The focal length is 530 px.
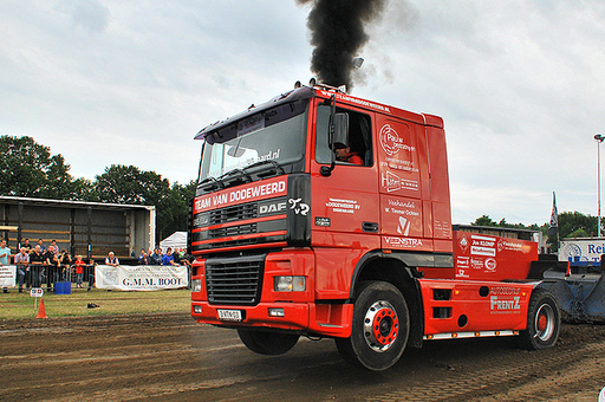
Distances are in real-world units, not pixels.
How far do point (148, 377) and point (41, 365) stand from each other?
1.56 m

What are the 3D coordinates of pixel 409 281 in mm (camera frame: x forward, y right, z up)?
(6416, 1318, -996)

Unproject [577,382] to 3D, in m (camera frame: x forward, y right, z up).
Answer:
(5.98, 3.22, -2.12)

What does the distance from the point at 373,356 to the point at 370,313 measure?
466mm

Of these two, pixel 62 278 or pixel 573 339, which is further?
pixel 62 278

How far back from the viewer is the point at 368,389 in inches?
224

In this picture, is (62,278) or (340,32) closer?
(340,32)

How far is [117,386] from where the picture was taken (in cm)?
573

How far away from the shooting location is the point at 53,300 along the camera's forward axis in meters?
15.5

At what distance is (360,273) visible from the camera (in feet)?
20.6

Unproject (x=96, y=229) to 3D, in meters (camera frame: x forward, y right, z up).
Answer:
(24.47, -9.38, -1.33)

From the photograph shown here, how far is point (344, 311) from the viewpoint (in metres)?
5.52

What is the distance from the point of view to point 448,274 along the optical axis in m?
7.02

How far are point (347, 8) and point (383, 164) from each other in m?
6.43

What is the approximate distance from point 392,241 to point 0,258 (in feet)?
54.1

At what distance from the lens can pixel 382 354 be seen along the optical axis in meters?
5.83

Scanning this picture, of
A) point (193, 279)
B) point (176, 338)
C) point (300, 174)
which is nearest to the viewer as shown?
point (300, 174)

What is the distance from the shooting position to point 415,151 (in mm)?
6787

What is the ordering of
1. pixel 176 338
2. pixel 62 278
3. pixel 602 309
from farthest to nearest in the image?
pixel 62 278
pixel 602 309
pixel 176 338

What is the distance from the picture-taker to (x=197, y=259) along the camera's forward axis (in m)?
7.01

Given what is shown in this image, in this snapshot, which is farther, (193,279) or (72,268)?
(72,268)

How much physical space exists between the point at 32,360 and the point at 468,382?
5563 mm

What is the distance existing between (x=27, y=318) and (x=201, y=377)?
6950 mm
